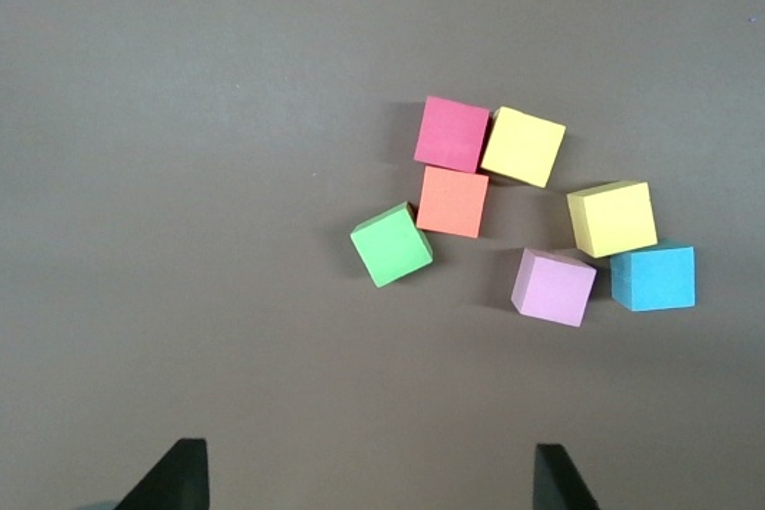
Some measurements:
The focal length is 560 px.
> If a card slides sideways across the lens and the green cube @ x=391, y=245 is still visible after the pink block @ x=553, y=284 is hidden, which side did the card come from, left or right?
right
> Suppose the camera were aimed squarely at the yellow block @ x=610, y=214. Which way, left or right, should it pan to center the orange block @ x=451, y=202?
left
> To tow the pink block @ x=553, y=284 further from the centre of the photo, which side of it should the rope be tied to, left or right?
right
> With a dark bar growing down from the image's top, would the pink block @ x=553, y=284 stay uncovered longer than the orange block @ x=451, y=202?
yes
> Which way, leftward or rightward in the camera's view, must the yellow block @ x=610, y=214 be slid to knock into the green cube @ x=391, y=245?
leftward
